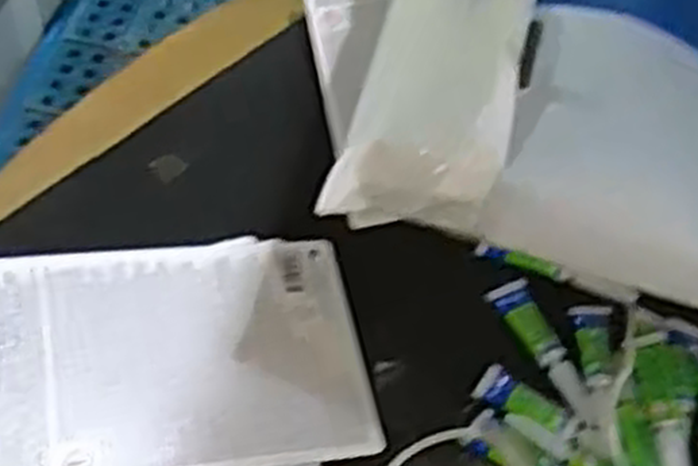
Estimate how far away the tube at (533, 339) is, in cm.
50.0
